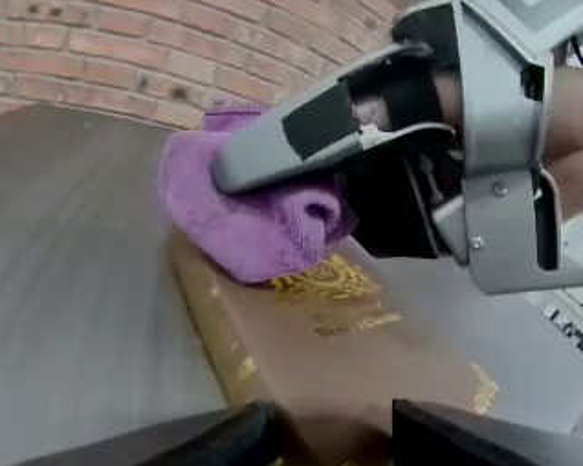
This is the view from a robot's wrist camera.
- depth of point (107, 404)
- 10.4 cm
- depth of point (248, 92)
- 66.9 cm
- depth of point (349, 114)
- 11.5 cm
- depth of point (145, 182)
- 33.3 cm
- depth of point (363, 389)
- 10.6 cm
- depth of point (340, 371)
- 11.6 cm
